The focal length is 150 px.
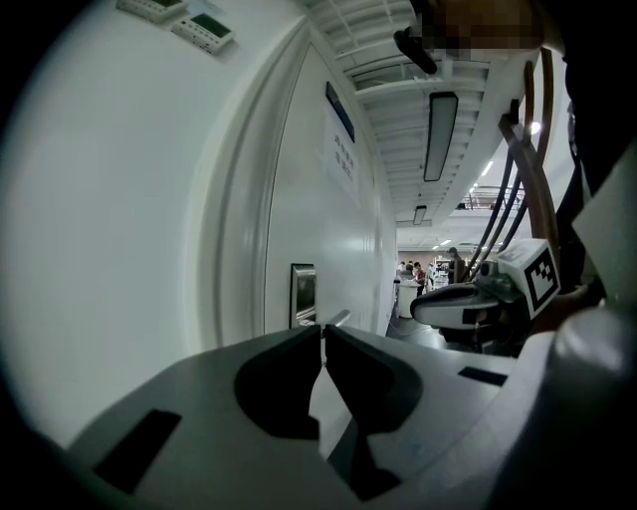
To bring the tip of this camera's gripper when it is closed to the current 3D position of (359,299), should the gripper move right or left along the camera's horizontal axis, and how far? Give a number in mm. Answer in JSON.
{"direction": "right", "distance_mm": 170}

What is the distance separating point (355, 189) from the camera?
24.26 inches

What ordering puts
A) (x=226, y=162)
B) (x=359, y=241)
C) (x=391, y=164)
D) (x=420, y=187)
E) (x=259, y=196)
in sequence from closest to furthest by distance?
1. (x=226, y=162)
2. (x=259, y=196)
3. (x=359, y=241)
4. (x=391, y=164)
5. (x=420, y=187)

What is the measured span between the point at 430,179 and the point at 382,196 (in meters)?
0.728

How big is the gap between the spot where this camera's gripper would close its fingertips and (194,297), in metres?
0.126

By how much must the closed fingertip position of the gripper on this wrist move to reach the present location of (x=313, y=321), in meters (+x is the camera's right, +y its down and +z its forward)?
(-0.023, 0.094, 0.198)

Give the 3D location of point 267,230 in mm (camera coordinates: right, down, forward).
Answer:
(-81, -35, 221)

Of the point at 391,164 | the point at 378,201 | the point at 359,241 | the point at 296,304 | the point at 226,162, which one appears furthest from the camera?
the point at 391,164

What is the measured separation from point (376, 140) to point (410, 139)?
37.2 centimetres

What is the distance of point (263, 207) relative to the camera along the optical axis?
20.9cm

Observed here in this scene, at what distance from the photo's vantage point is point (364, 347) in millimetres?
70

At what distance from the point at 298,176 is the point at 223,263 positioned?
0.737ft

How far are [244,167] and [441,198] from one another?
314.1 centimetres

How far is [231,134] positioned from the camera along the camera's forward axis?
0.442 ft

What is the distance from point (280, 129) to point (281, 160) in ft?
0.208

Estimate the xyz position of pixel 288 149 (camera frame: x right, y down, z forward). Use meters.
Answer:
(-0.062, -0.200, 0.254)

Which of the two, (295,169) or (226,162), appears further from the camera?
(295,169)

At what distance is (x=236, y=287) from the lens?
164 mm

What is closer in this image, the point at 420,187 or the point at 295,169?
the point at 295,169

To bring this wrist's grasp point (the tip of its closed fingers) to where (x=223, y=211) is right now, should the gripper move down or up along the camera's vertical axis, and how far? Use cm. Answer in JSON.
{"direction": "up", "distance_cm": 9.9}

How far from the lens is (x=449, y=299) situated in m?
0.143

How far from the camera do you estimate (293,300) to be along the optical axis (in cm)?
26.6

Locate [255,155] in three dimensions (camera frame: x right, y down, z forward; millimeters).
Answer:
(-91, -137, 180)

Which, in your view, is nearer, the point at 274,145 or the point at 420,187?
the point at 274,145

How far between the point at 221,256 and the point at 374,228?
3.009 feet

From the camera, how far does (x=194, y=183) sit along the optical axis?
0.113 m

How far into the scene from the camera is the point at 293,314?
0.863ft
